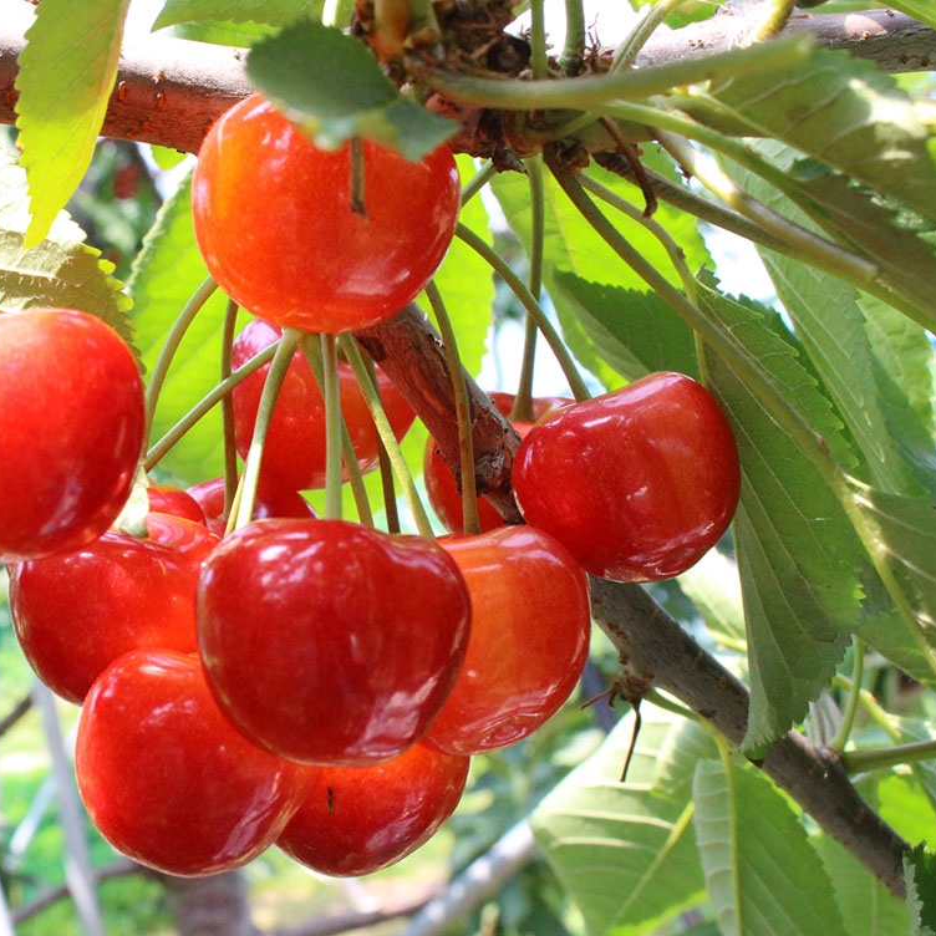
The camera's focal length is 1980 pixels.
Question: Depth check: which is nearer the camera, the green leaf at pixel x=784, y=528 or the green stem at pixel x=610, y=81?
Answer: I'd say the green stem.

